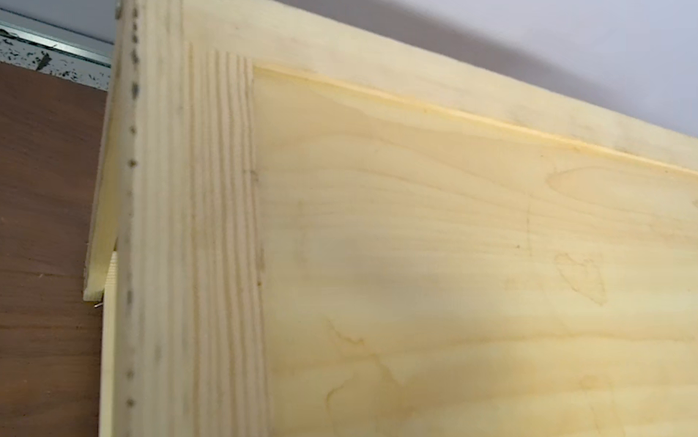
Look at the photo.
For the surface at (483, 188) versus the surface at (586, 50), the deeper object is the surface at (586, 50).
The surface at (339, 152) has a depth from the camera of 5.0 inches.
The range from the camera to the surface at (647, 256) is 6.9 inches.
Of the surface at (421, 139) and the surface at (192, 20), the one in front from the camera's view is the surface at (192, 20).
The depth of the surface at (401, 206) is 5.2 inches.
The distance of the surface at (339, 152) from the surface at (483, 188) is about 1.9 inches.
